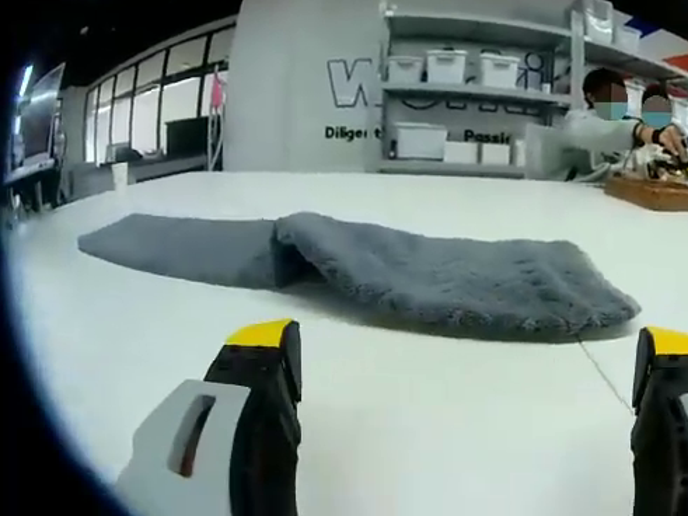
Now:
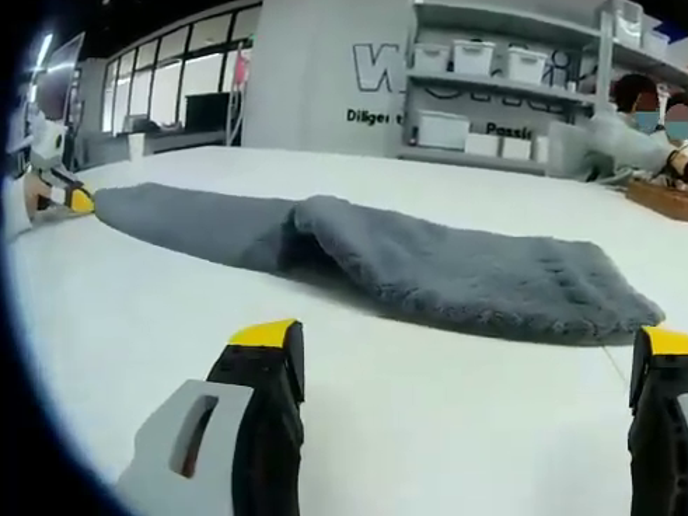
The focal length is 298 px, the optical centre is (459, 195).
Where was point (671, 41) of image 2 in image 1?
[643, 35]
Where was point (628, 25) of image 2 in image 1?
[598, 23]
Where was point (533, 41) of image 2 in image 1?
[505, 45]
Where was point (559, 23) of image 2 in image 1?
[530, 25]
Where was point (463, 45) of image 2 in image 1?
[435, 55]
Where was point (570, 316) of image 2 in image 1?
[541, 313]
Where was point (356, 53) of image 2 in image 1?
[331, 70]
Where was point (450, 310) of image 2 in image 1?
[423, 310]
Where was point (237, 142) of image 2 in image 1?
[219, 166]
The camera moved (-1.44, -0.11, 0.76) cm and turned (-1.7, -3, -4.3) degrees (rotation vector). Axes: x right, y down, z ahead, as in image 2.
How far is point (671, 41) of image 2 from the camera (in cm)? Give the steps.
In image 1: (643, 35)
Lens distortion: too large to triangulate
Depth ≈ 249.1 cm
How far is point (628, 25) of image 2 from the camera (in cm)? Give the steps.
In image 1: (598, 23)
Lens distortion: too large to triangulate
Depth ≈ 187.6 cm
